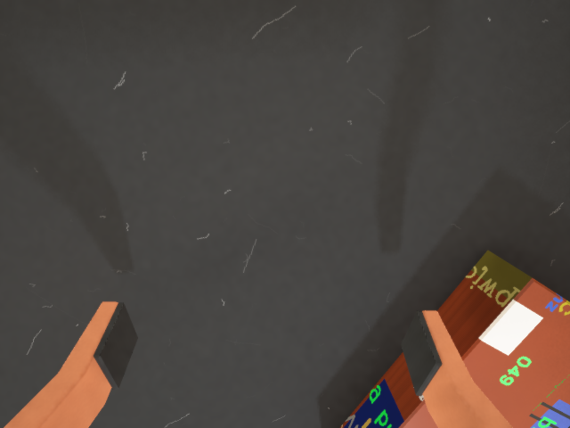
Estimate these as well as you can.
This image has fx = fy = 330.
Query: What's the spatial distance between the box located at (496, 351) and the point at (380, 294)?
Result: 4.6 centimeters
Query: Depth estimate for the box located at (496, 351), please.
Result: 12.5 centimeters
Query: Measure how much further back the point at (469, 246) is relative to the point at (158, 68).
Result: 3.0 centimeters
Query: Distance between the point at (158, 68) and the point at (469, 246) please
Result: 13.8 centimeters
